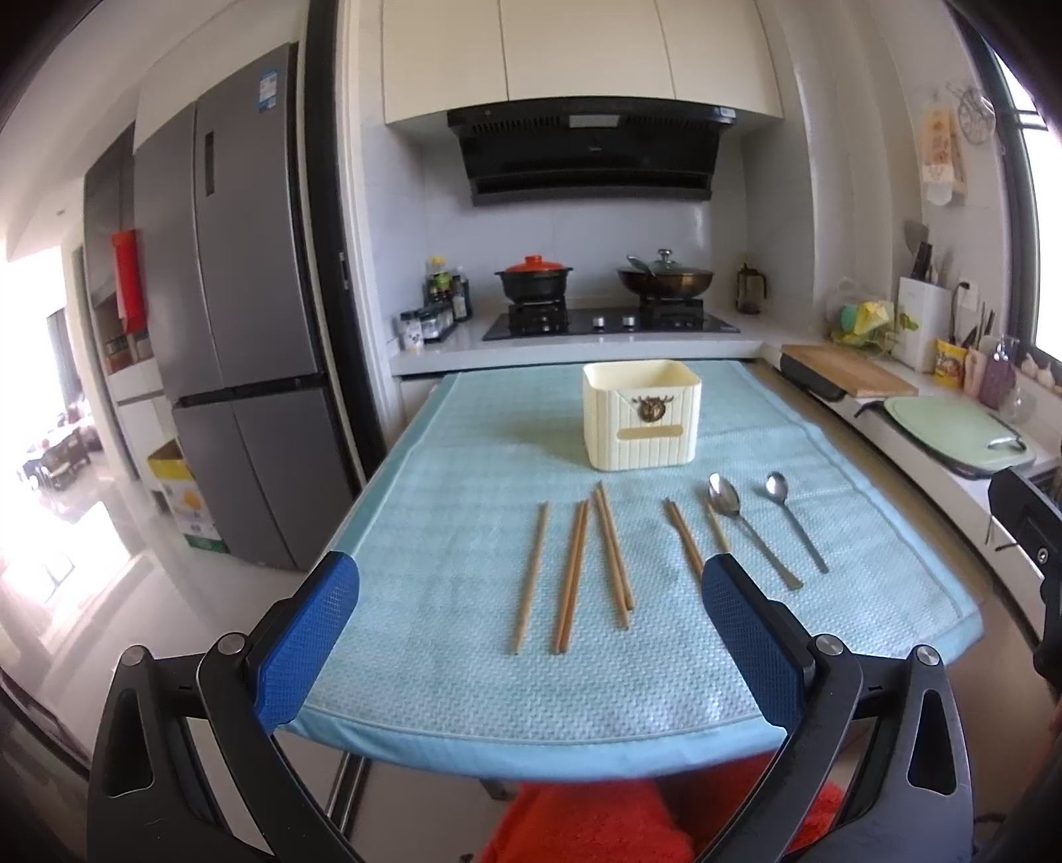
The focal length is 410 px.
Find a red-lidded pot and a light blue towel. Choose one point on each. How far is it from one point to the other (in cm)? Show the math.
Red-lidded pot: pixel (536, 280), depth ~ 118.3 cm
Light blue towel: pixel (422, 684), depth ~ 29.9 cm
Offset in the image plane ~ 70.3 cm
Depth offset = 118.3 - 29.9 = 88.4 cm
Straight-line distance = sqrt(offset in the image plane**2 + depth offset**2) = sqrt(70.3**2 + 88.4**2) = 112.9 cm
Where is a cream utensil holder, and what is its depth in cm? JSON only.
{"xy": [643, 405], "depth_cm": 53.8}
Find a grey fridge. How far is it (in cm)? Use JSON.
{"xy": [233, 328], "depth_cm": 98.9}
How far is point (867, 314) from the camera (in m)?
0.78
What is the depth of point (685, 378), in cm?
58.6
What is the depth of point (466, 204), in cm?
137.7
